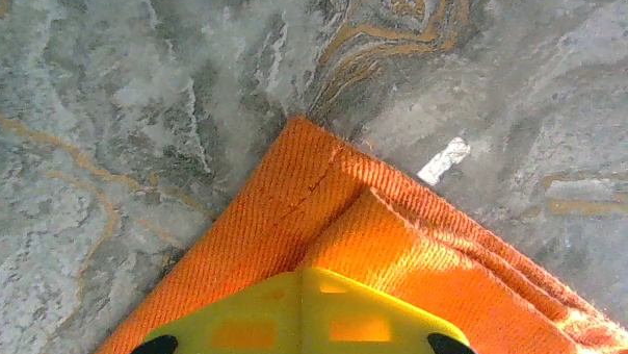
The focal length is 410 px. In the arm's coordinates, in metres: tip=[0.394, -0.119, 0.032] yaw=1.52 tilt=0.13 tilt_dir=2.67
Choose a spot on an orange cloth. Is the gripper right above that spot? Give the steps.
Orange cloth: pixel (323, 206)
Spot straight below the gripper: (297, 249)
Offset right in the picture ≈ 0.006 m
Offset up in the picture ≈ 0.018 m
Picture right, in the arm's axes = (cos(yaw), sin(yaw)) = (cos(1.52), sin(1.52)) = (0.051, 0.999)
Picture up, in the arm's axes = (-sin(yaw), cos(yaw)) = (-0.999, 0.051)
Move = offset right × picture right + offset up × picture up = 0.006 × (0.051, 0.999) + 0.018 × (-0.999, 0.051) = (-0.018, 0.007) m
New position = tip + move = (0.394, -0.119) + (-0.018, 0.007) = (0.376, -0.112) m
Length of the move = √((-0.018)² + 0.007²) = 0.019 m
Lined up (within 0.02 m)? 0.019 < 0.02, so yes
